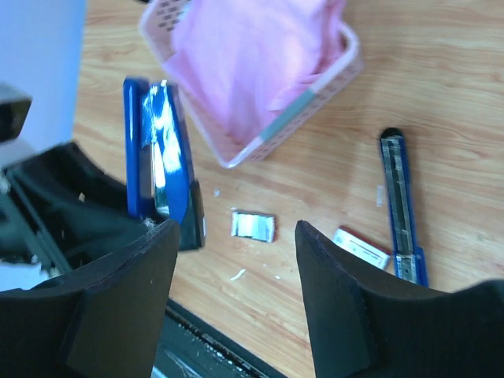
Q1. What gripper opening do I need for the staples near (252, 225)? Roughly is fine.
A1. 4 cm

